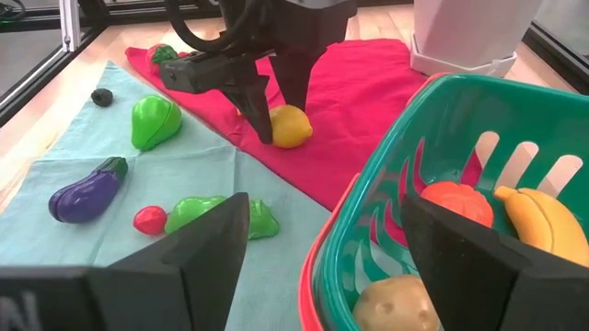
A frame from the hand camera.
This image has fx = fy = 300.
Query: To push the purple eggplant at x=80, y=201 away from the orange pumpkin, which side of the purple eggplant does my hand go on, right or left, from the camera's view?
Result: Right.
Query: Which direction of camera yaw, right or left, would bring the banana closer to the middle of the image?
Result: Right.
Query: To group a napkin with the purple eggplant, which side of the photo, right or left, should it be placed on?
Result: Left.
Query: Cutting the photo along a vertical line between the banana and the orange pumpkin, which half, right or left, would the orange pumpkin end up in?
Result: Left.
